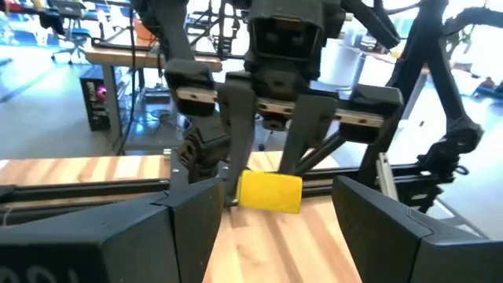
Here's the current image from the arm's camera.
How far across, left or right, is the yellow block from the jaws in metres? left by 0.003 m
